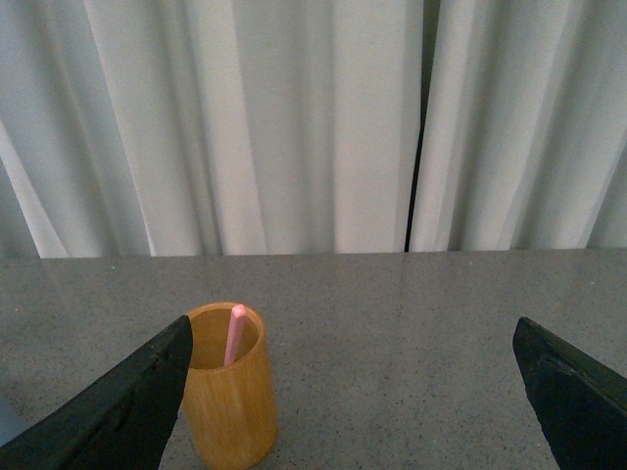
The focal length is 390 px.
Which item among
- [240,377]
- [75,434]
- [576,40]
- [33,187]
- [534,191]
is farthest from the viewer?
[534,191]

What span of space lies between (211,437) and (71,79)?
53.8 centimetres

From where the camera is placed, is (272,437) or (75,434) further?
(272,437)

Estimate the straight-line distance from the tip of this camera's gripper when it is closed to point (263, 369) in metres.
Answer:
0.233

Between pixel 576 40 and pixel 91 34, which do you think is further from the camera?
pixel 576 40

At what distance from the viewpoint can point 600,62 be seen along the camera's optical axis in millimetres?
543

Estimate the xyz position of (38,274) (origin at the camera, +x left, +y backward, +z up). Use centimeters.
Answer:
(44.9, -63.0, -5.7)

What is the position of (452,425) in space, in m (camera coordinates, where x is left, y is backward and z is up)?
(-0.136, -0.383, -0.184)

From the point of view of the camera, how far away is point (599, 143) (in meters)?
0.584

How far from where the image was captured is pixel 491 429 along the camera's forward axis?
37.8 cm

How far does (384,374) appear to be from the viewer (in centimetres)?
44.1

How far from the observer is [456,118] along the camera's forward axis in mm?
559

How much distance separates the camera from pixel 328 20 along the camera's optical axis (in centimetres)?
50.7

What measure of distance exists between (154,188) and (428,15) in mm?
463

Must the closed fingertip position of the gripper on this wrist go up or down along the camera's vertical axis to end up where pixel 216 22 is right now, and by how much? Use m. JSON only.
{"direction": "up", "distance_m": 0.296}

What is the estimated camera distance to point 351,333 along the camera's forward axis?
0.501m

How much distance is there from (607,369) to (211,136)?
1.862ft

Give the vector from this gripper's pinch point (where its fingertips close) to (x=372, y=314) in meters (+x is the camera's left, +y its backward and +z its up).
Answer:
(-0.072, -0.431, -0.080)

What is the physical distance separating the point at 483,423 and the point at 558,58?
1.556 ft

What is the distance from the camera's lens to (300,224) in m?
0.664

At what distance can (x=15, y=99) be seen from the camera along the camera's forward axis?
527mm

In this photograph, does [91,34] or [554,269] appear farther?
[554,269]

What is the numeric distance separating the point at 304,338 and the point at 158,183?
0.326 m

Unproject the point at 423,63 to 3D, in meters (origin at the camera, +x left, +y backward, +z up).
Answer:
(-0.156, -0.552, 0.252)

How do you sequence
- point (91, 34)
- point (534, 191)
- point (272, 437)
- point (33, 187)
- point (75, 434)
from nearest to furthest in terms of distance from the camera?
point (75, 434) < point (272, 437) < point (91, 34) < point (33, 187) < point (534, 191)

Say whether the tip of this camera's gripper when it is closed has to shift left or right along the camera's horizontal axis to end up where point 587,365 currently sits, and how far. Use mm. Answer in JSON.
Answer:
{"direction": "right", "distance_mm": 48}

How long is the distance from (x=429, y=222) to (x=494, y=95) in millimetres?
213
